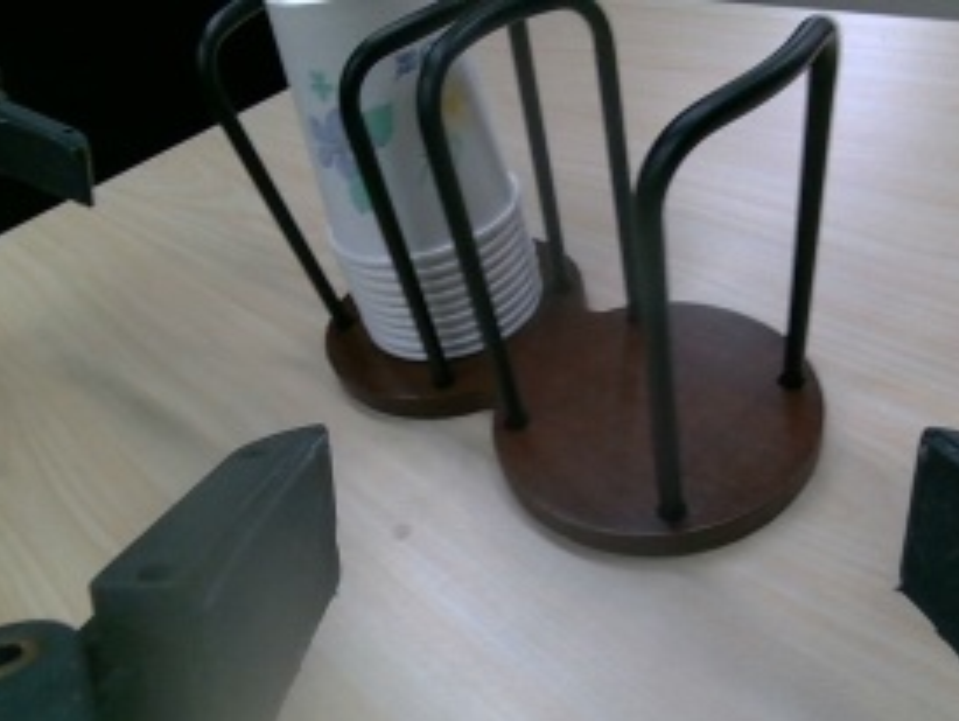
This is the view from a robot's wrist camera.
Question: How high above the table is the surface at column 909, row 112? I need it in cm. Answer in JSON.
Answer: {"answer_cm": 0.0}

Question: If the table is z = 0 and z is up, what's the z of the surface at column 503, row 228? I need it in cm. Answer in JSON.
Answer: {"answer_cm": 5.2}

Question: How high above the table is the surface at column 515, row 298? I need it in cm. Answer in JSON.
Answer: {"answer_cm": 2.4}

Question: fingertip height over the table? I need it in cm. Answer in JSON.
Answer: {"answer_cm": 10.2}

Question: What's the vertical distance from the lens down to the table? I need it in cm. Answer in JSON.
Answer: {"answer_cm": 18.6}

